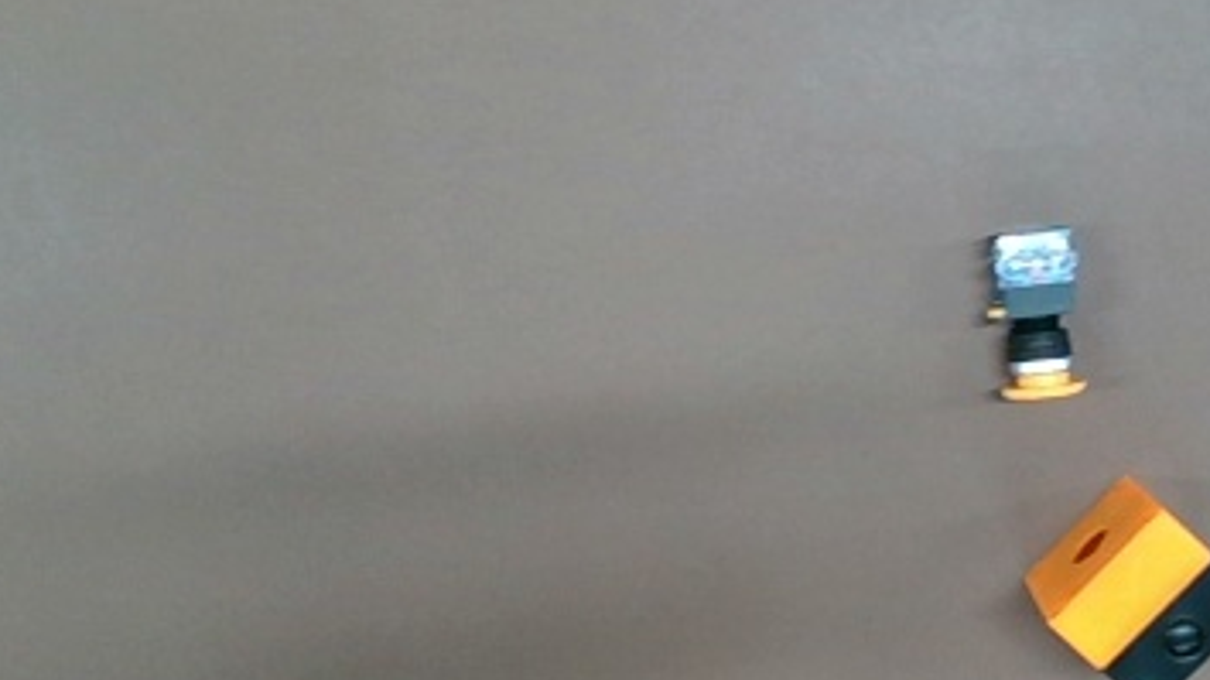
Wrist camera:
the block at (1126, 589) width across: 9 centimetres
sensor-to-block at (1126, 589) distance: 58 centimetres
